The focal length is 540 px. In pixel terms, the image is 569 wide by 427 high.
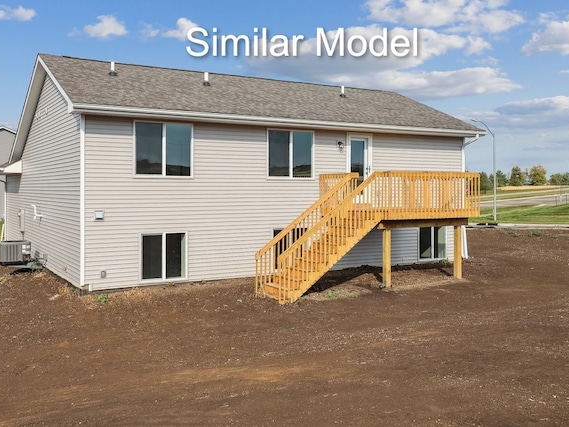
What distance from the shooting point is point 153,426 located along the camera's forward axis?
6.18 metres

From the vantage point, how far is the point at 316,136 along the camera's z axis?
1674 centimetres

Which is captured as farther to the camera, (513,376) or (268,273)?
(268,273)

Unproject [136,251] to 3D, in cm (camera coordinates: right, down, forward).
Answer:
(-387, 99, 1419)

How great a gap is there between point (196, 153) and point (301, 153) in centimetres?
338

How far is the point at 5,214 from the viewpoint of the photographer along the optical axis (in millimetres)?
23711

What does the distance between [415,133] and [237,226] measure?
688 centimetres

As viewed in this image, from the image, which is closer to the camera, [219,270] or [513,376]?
[513,376]

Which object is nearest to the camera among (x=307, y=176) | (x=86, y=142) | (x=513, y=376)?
(x=513, y=376)

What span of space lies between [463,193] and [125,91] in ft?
32.5

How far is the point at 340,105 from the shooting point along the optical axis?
726 inches

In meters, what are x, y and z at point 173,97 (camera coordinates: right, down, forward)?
(-3.08, -3.21, 15.04)

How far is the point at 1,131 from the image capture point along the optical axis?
4244 centimetres

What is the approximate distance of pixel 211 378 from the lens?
7.89 metres

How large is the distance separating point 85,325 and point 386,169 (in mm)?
10616

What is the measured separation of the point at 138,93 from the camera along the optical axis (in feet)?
48.3

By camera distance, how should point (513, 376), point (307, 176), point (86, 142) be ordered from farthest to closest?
point (307, 176) > point (86, 142) > point (513, 376)

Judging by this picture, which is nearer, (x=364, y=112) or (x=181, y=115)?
(x=181, y=115)

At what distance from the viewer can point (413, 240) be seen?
1862 cm

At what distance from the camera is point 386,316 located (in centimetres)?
1186

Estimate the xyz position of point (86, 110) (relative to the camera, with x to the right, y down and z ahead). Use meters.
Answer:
(-4.76, -2.48, 13.04)

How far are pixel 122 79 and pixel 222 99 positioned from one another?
2.97 meters

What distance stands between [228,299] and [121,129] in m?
5.15
